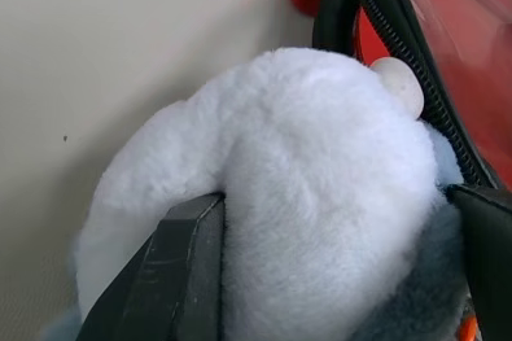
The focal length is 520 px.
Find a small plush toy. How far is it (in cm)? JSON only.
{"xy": [302, 224], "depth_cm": 8.7}
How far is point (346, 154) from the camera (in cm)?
9.1
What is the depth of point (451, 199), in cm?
10.0
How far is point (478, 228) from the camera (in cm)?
8.7
